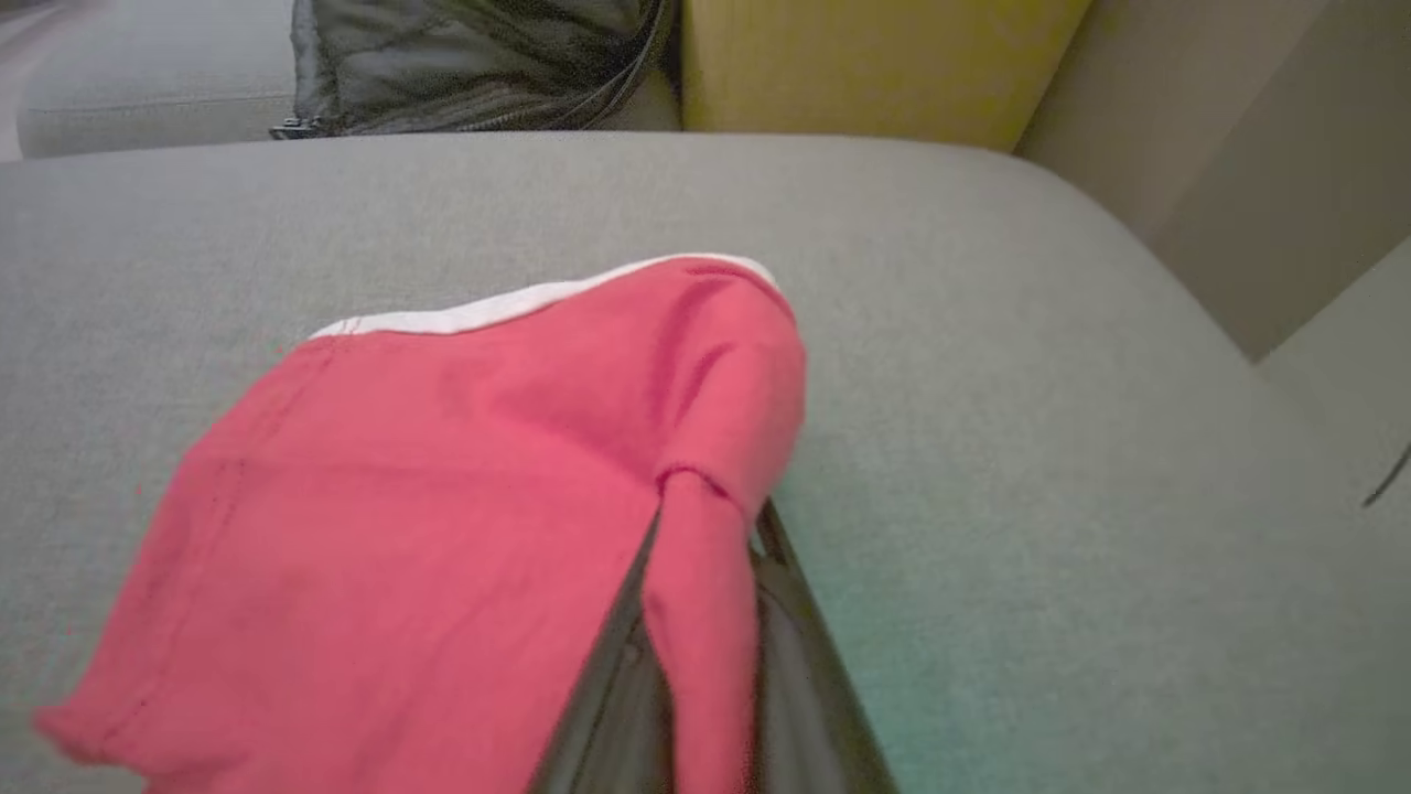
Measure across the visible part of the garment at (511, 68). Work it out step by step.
Physical size ≈ 26.5 cm
Edge pixels: (295, 68), (648, 68)
Apparent size = 648 - 295 = 353 px
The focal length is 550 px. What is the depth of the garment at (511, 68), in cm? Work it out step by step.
Depth = focal length × physical size / apparent size = 550 × 26.5 / 353 = 41.3 cm
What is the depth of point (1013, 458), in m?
0.211
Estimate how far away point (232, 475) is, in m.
0.159
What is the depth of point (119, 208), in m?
0.265
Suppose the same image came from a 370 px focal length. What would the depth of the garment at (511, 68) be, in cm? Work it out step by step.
Depth = focal length × physical size / apparent size = 370 × 26.5 / 353 = 27.8 cm
